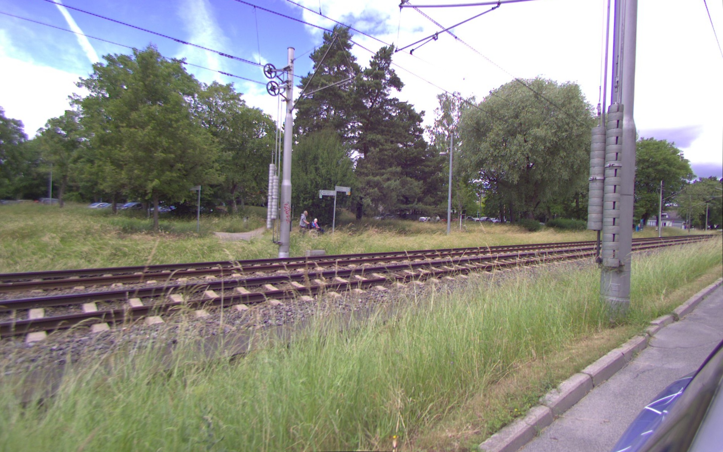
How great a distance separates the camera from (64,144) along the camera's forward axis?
1328 inches

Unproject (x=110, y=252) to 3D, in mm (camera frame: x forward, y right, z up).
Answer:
(12549, -8248, -996)

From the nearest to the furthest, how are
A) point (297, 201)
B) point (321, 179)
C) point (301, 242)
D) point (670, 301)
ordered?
point (670, 301) < point (301, 242) < point (321, 179) < point (297, 201)

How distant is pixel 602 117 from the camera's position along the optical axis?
5971 mm

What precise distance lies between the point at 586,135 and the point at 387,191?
2343cm

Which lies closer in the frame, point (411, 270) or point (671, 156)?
point (411, 270)

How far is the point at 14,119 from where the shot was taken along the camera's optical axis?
56.8 m

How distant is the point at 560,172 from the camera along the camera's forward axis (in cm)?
3835

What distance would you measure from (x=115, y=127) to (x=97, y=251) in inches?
350

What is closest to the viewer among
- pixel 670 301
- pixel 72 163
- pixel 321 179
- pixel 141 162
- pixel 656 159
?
pixel 670 301

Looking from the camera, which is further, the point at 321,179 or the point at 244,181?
the point at 244,181

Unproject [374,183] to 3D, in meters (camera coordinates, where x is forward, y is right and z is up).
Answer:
(27.66, 1.32, 2.74)

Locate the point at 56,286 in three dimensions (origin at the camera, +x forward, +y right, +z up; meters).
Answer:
(7.43, -5.96, -1.24)

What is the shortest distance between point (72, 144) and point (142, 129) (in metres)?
24.3

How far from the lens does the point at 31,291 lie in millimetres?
6702

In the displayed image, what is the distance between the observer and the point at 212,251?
586 inches

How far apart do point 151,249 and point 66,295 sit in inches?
299

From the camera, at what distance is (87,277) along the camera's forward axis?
891 cm

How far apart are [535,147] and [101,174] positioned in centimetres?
3671

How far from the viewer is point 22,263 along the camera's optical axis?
1061 cm

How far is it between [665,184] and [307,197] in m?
73.4

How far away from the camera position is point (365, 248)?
17715mm

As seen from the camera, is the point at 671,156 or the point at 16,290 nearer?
the point at 16,290
